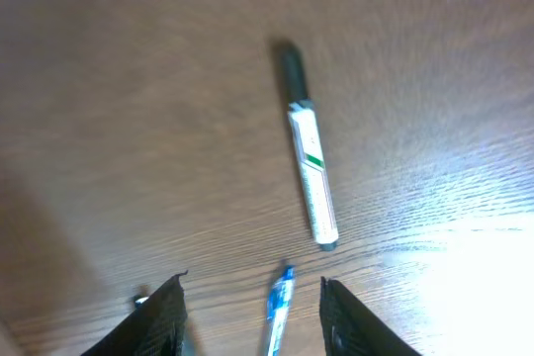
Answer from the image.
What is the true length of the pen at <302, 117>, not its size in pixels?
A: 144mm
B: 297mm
A: 144mm
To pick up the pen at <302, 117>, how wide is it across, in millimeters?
16mm
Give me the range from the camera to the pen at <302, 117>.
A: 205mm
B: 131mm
A: 205mm
